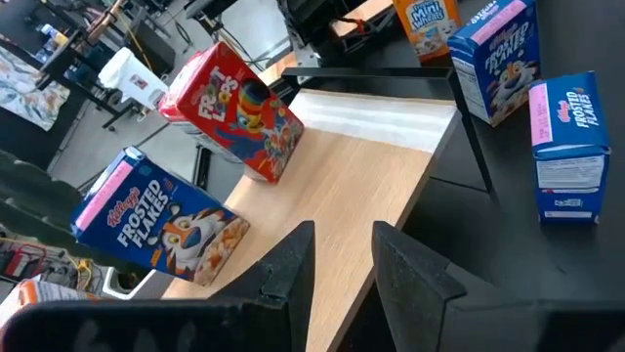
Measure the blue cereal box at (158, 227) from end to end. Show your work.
Physical size ≈ 12.5 cm
Edge pixels: (93, 186), (221, 266)
Apparent size = √((221 − 93)² + (266 − 186)²) = 151 px
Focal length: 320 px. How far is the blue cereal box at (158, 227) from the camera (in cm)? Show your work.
Distance from the camera = focal length × physical size ÷ apparent size = 320 × 12.5 ÷ 151 = 26.5 cm
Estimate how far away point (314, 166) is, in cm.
29.9
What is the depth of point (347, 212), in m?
0.25
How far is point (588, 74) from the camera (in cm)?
22.5
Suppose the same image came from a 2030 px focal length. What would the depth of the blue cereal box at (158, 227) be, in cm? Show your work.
Distance from the camera = focal length × physical size ÷ apparent size = 2030 × 12.5 ÷ 151 = 168.0 cm
